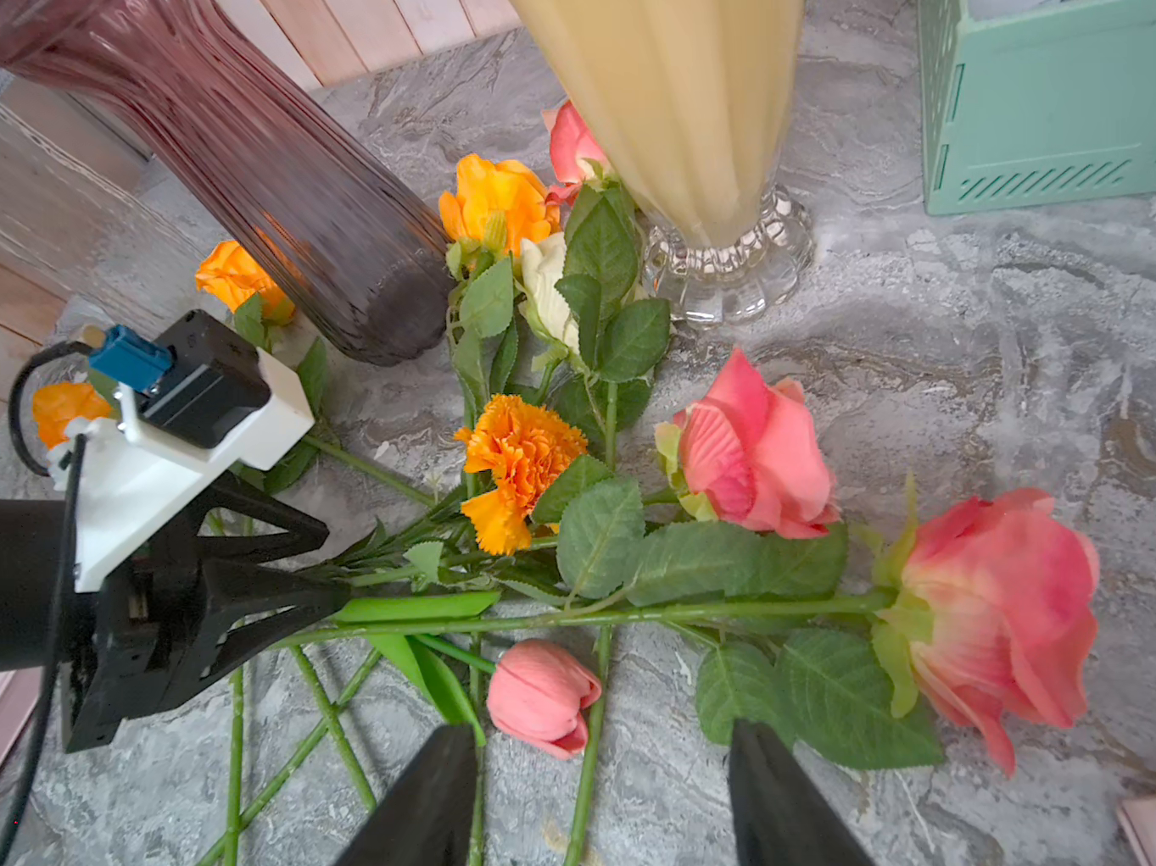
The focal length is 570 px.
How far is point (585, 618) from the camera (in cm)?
24.3
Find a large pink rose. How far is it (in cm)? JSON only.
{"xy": [997, 613], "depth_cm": 15.3}
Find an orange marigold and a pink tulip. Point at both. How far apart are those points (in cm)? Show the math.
Orange marigold: pixel (521, 463), depth ≈ 24.3 cm
Pink tulip: pixel (543, 698), depth ≈ 22.9 cm
Gap across the image ≈ 8.8 cm
Depth gap = 24.3 − 22.9 = 1.4 cm
Total distance = √(gap across the image² + depth gap²) = √(8.8² + 1.4²) = 8.9 cm
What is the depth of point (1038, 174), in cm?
25.3
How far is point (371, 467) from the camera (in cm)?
34.6
